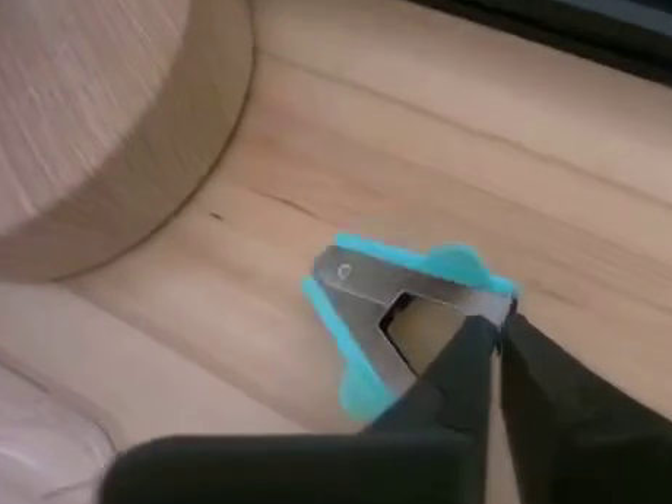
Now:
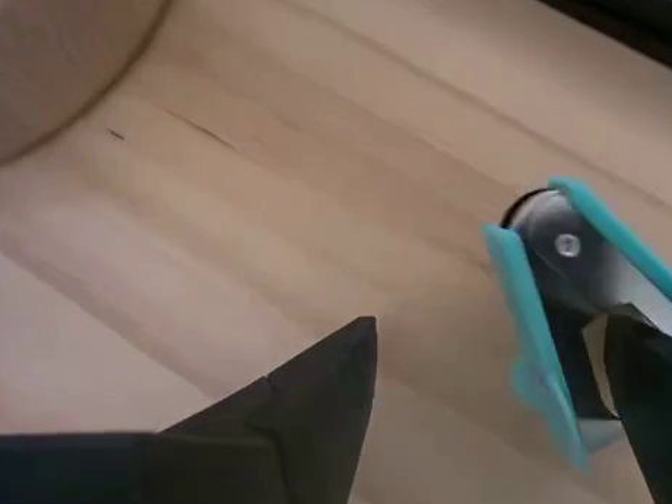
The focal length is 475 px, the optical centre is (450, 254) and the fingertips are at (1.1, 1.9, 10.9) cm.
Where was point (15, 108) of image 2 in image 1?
[140, 205]
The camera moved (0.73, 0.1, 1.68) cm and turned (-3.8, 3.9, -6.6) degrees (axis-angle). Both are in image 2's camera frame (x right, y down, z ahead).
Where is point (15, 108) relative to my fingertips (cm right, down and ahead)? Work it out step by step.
In image 1: (140, 205)
Lens distortion: small
Corrected for the turn = (140, 205) rotated by (3.8, -3.9, 6.6) degrees = (98, 130)
Parallax in x = 98 - 15 = 83 px
Pixels from centre = 98 - 450 = -352 px
Depth = (focal length × move right - pixels from centre × move ahead) / parallax = (475 × 0.73 - (-352) × 1.68) / 83 = (346.75 - (-591.36)) / 83 = 938.11 / 83 = 11.3 cm
Right of the camera ≈ -10.5 cm
Down from the camera ≈ -3.5 cm
From the fingertips = (right, down, depth) - fingertips = (-10.5, -3.5, 11.3) - (1.1, 1.9, 10.9) = (-11.6, -5.4, 0.4) cm
Between the fingers? no
